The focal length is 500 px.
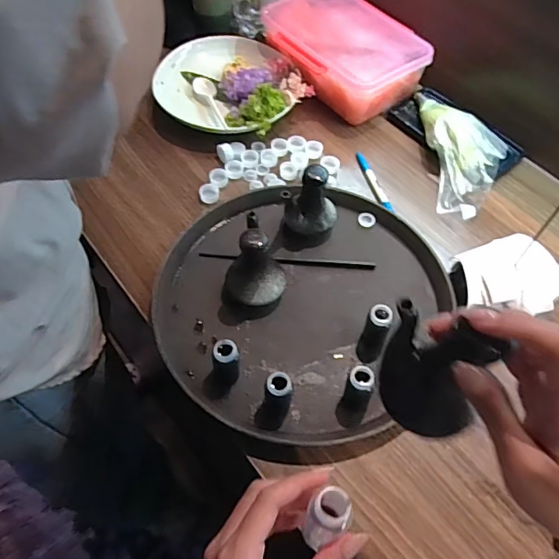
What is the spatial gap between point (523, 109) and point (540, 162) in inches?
3.24

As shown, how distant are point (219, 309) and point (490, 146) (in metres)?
0.42

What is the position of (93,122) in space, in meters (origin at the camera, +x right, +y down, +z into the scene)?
(-0.062, -0.053, 0.166)

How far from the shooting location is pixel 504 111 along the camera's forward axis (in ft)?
2.46

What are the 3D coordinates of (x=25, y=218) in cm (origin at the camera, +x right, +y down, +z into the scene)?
(-21.4, -5.1, 41.8)

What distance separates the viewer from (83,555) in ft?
3.90

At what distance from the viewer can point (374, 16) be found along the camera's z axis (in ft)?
2.59

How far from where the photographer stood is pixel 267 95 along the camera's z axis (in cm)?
71.6

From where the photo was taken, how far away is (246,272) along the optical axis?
55.7cm

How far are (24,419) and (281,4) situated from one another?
72.9 cm

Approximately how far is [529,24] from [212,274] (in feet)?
1.76

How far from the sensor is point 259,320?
1.902 ft

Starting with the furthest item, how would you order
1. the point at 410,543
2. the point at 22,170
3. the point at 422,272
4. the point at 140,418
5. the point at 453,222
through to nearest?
1. the point at 140,418
2. the point at 453,222
3. the point at 422,272
4. the point at 410,543
5. the point at 22,170

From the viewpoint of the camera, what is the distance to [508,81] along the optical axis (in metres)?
0.72

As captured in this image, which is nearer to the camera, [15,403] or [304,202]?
[15,403]

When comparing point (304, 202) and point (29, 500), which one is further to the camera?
point (29, 500)

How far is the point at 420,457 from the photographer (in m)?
0.50

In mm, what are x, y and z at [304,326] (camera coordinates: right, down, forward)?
(30, 55, 578)

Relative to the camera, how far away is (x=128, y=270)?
61.5 centimetres

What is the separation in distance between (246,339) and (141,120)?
41.3 cm

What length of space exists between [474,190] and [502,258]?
0.13 m

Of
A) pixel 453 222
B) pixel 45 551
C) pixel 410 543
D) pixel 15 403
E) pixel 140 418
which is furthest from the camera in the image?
pixel 45 551

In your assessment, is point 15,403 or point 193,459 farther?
point 193,459
